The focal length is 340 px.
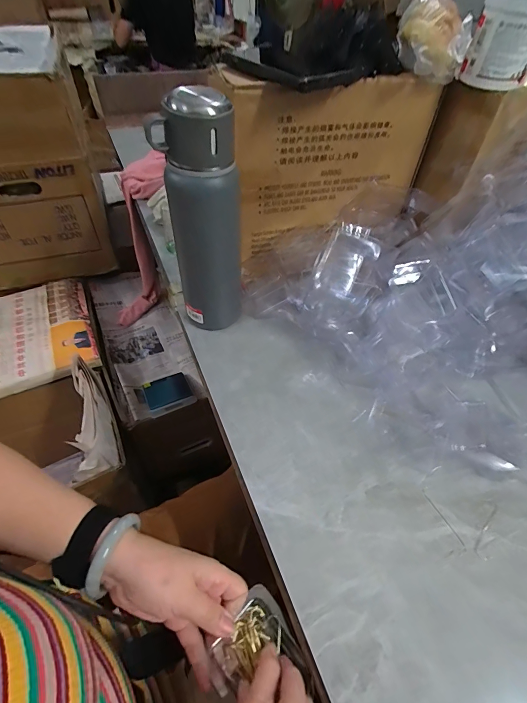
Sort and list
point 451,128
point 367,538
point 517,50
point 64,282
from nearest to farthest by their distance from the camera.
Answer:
point 367,538 < point 517,50 < point 451,128 < point 64,282

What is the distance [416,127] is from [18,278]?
1.043 m

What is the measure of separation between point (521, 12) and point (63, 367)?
3.112 feet

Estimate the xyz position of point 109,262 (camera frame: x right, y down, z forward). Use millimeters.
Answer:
(-454, -263, 1002)

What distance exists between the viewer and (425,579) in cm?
31.0

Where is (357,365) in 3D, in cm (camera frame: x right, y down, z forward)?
(12.5, 1.9, 45.3)

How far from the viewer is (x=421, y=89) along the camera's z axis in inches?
16.78

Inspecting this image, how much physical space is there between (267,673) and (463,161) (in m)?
0.598

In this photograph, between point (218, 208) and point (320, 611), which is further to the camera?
point (218, 208)

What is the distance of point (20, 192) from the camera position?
0.813 m

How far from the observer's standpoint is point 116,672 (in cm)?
27.8

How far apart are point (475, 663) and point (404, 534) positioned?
0.099 metres

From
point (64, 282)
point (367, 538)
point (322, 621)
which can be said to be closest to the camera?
point (322, 621)

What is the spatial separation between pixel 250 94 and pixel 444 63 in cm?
22.3

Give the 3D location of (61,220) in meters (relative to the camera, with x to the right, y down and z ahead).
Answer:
(-0.525, -0.340, 0.885)

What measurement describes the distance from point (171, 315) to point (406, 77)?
2.606ft

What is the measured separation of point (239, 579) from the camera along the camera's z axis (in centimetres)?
31.4

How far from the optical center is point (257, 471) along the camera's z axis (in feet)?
1.199

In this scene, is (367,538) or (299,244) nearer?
(367,538)

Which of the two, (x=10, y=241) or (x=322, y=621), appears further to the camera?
(x=10, y=241)

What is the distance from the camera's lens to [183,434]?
892 mm

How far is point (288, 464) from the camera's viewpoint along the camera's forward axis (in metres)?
0.374

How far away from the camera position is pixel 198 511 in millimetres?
499
